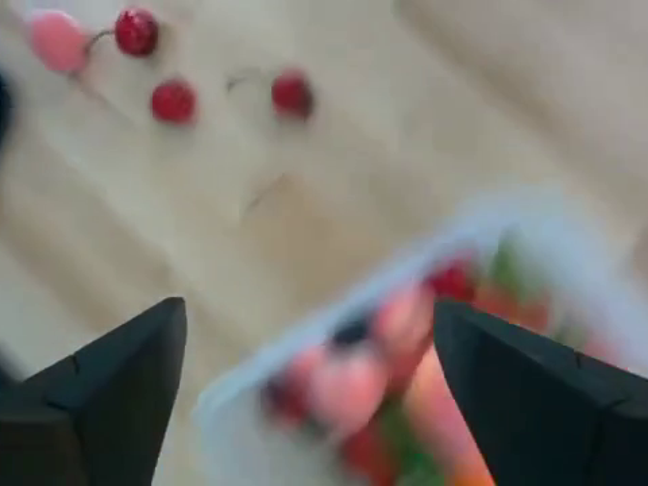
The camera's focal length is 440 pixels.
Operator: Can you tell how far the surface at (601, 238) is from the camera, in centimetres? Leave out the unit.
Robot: 21.0
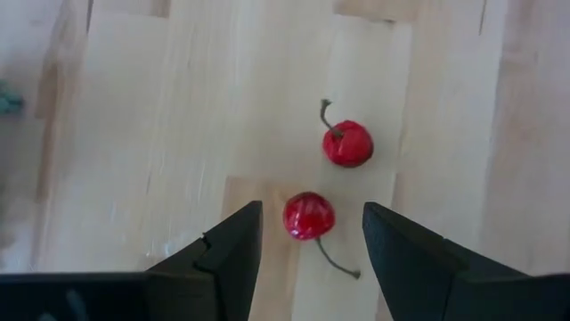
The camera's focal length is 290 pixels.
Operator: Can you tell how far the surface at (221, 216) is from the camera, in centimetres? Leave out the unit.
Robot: 18.0
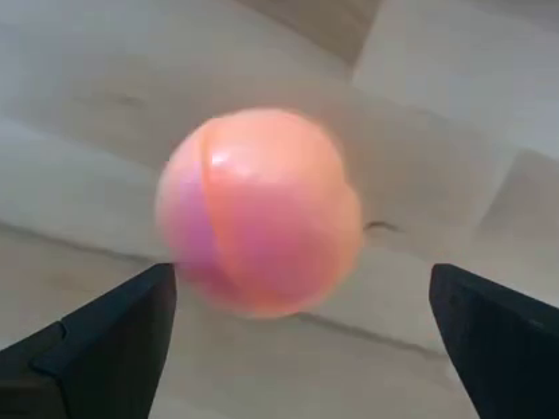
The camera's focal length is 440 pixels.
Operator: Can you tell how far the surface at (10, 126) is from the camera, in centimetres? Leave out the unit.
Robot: 14.9
